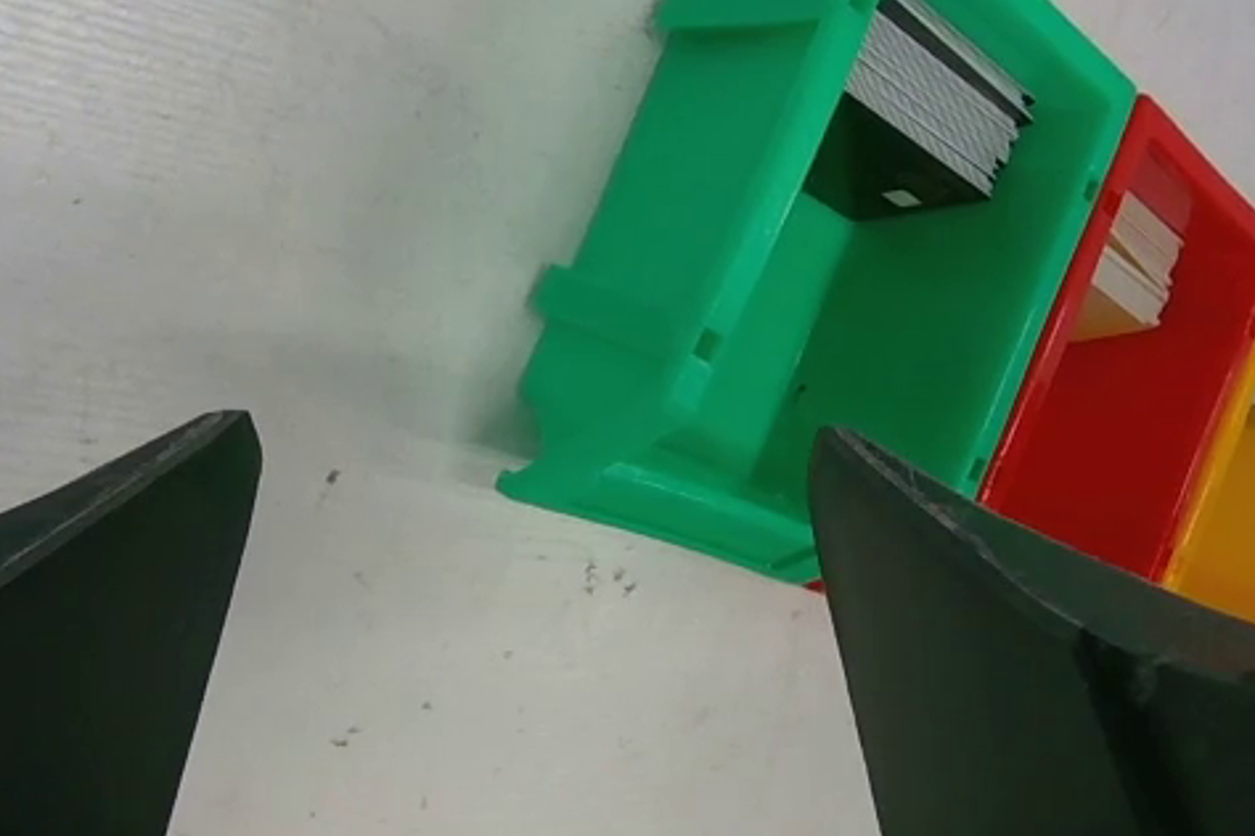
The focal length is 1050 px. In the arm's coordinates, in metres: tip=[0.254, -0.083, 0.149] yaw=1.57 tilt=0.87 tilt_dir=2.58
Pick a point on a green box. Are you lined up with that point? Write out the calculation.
Green box: at (732, 318)
Where the gripper would land if lowered vertically: (263, 306)
Gap right in the picture ≈ 0.085 m
Gap up in the picture ≈ 0.001 m
Picture right, in the arm's axes = (cos(yaw), sin(yaw)) = (cos(1.57), sin(1.57)) = (0.001, 1.000)
Picture up, in the arm's axes = (-sin(yaw), cos(yaw)) = (-1.000, 0.001)
Move = gap right × picture right + gap up × picture up = 0.085 × (0.001, 1.000) + 0.001 × (-1.000, 0.001) = (-0.001, 0.085) m
New position = tip + move = (0.254, -0.083) + (-0.001, 0.085) = (0.253, 0.002) m
Distance to move = √((-0.001)² + 0.085²) = 0.085 m
Lined up (within 0.02 m)? 0.085 ≥ 0.02, so no
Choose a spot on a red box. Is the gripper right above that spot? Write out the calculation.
Red box: at (1113, 419)
Where the gripper would land if lowered vertically: (263, 306)
Gap right in the picture ≈ 0.304 m
Gap up in the picture ≈ -0.063 m
Picture right, in the arm's axes = (cos(yaw), sin(yaw)) = (cos(1.57), sin(1.57)) = (0.001, 1.000)
Picture up, in the arm's axes = (-sin(yaw), cos(yaw)) = (-1.000, 0.001)
Move = gap right × picture right + gap up × picture up = 0.304 × (0.001, 1.000) + (-0.063) × (-1.000, 0.001) = (0.063, 0.304) m
New position = tip + move = (0.254, -0.083) + (0.063, 0.304) = (0.317, 0.221) m
Distance to move = √(0.063² + 0.304²) = 0.310 m
Lined up (within 0.02 m)? 0.310 ≥ 0.02, so no
